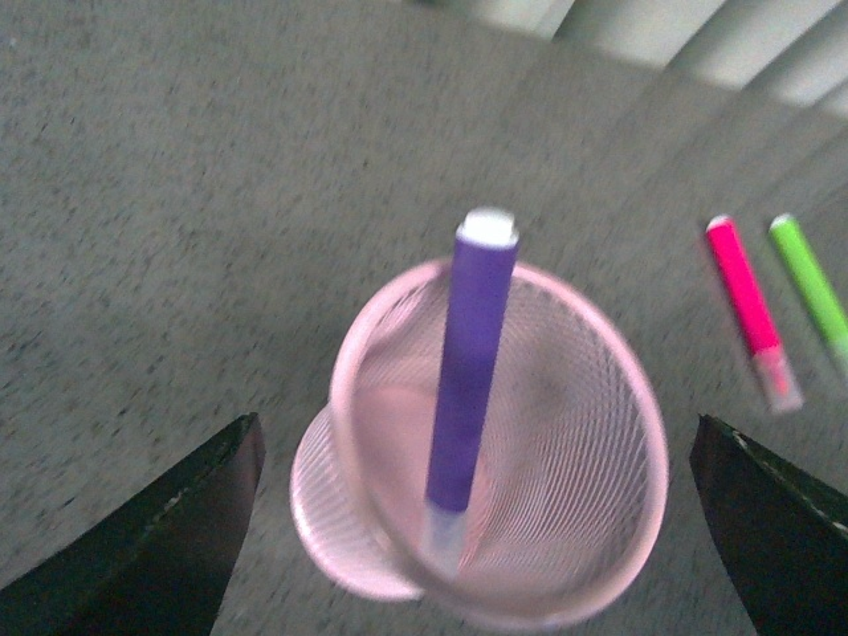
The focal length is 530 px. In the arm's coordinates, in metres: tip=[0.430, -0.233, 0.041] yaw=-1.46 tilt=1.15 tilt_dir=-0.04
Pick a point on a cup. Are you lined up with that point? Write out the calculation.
Cup: pixel (583, 396)
Spot straight below the gripper: (349, 543)
Error right in the image ≈ 0.051 m
Error up in the image ≈ 0.032 m
Image right, in the arm's axes = (cos(yaw), sin(yaw)) = (cos(-1.46), sin(-1.46)) = (0.111, -0.994)
Image up, in the arm's axes = (-sin(yaw), cos(yaw)) = (0.994, 0.111)
Move = error right × image right + error up × image up = 0.051 × (0.111, -0.994) + 0.032 × (0.994, 0.111) = (0.037, -0.047) m
New position = tip + move = (0.430, -0.233) + (0.037, -0.047) = (0.467, -0.280) m
Distance to move = √(0.037² + (-0.047)²) = 0.060 m
Lined up (within 0.02 m)? 0.060 ≥ 0.02, so no
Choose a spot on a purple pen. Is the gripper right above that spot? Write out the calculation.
Purple pen: pixel (473, 371)
Spot straight below the gripper: (349, 543)
Error right in the image ≈ 0.011 m
Error up in the image ≈ 0.027 m
Image right, in the arm's axes = (cos(yaw), sin(yaw)) = (cos(-1.46), sin(-1.46)) = (0.111, -0.994)
Image up, in the arm's axes = (-sin(yaw), cos(yaw)) = (0.994, 0.111)
Move = error right × image right + error up × image up = 0.011 × (0.111, -0.994) + 0.027 × (0.994, 0.111) = (0.028, -0.008) m
New position = tip + move = (0.430, -0.233) + (0.028, -0.008) = (0.458, -0.241) m
Distance to move = √(0.028² + (-0.008)²) = 0.029 m
Lined up (within 0.02 m)? 0.029 ≥ 0.02, so no
